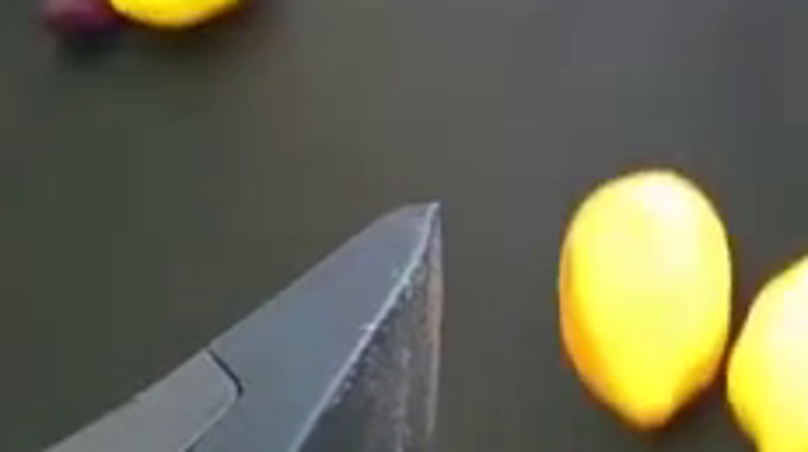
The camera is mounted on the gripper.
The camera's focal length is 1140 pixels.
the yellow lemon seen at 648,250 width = 5 cm.
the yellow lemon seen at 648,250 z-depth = 36 cm.
